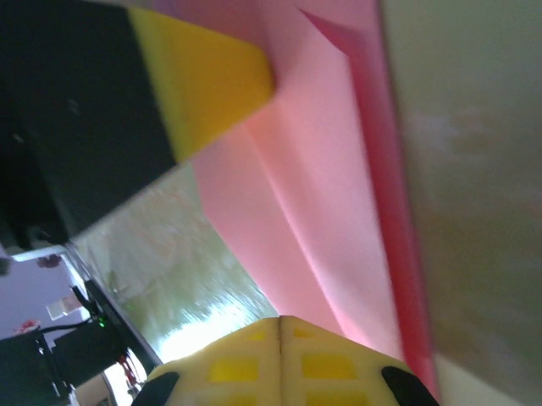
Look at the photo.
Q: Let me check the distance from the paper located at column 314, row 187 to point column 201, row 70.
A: 2 in
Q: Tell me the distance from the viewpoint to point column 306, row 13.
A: 3 in
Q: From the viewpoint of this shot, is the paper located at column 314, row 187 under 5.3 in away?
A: yes
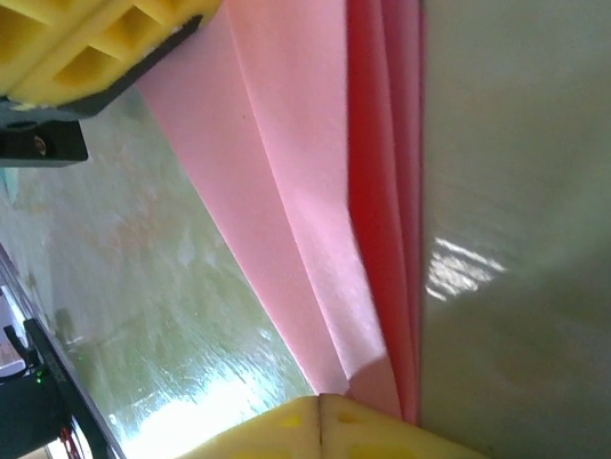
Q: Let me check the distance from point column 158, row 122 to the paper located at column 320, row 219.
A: 3 in
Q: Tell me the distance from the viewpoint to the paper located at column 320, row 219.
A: 3 in
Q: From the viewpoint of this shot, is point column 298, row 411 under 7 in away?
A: yes
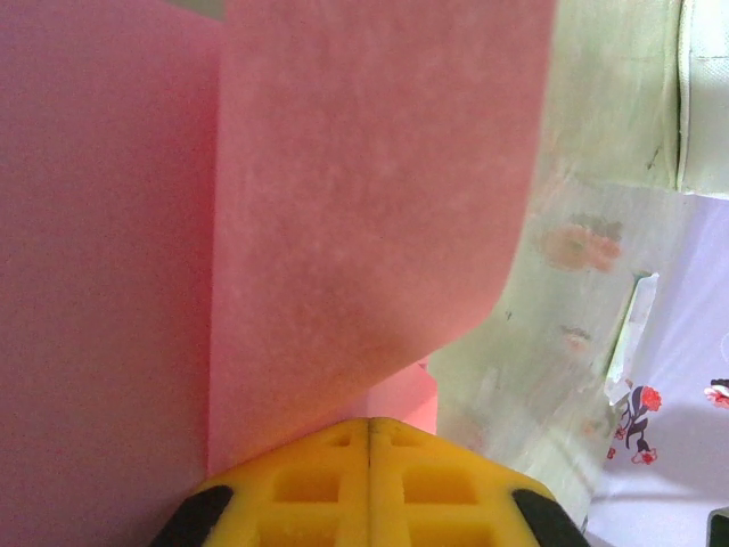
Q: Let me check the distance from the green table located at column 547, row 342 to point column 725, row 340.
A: 20 in
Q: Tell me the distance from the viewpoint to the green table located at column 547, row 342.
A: 8 in
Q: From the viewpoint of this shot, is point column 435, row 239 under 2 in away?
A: no
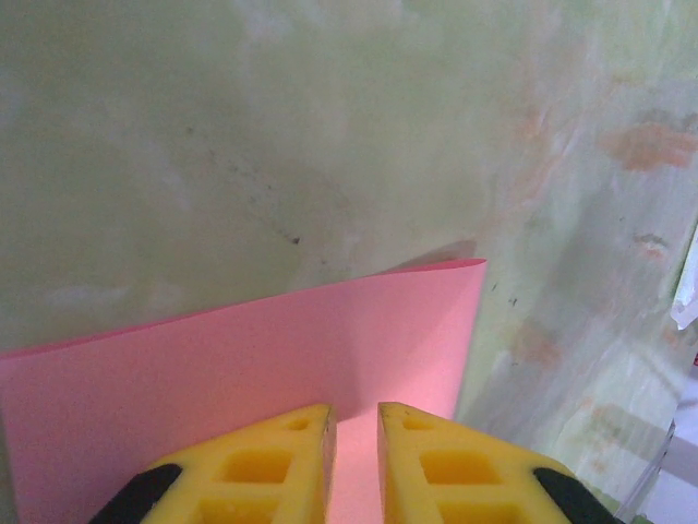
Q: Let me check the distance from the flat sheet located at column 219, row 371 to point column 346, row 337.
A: 1 in
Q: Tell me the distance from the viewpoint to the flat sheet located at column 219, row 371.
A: 3 in
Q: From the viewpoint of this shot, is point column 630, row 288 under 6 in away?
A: no
